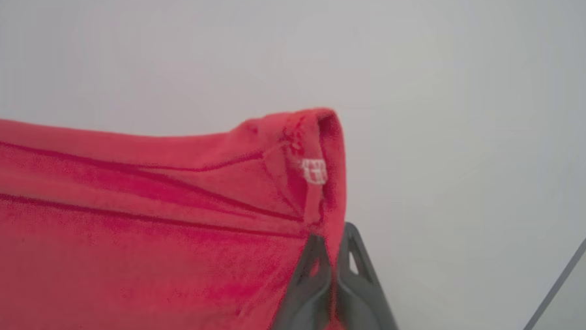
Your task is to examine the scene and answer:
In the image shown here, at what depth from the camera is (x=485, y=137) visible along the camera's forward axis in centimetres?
27.1

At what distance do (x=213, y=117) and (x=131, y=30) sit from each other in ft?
0.378

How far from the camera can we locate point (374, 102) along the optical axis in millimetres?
271

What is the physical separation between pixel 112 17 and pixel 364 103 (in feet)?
0.826

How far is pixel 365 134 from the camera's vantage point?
0.284 metres

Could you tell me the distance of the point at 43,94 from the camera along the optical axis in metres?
0.321

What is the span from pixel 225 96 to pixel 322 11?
0.109 metres

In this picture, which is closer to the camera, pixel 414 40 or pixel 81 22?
pixel 414 40

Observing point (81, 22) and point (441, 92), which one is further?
point (81, 22)

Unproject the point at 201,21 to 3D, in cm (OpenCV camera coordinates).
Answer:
(-7.7, -12.1, 28.7)

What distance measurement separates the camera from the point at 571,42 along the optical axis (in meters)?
0.260

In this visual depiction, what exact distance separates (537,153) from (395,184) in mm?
131

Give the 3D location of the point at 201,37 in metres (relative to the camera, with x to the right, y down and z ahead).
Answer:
(-0.078, -0.109, 0.290)

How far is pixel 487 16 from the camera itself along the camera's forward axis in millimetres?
264

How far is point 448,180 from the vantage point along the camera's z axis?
294mm

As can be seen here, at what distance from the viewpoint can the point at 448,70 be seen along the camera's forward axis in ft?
0.851

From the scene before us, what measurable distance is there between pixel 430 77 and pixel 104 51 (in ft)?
0.998

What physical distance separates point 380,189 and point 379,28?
0.144m

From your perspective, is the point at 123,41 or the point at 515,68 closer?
the point at 515,68

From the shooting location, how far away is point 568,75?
0.262 metres

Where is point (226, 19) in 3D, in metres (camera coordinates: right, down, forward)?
(-0.054, -0.119, 0.277)
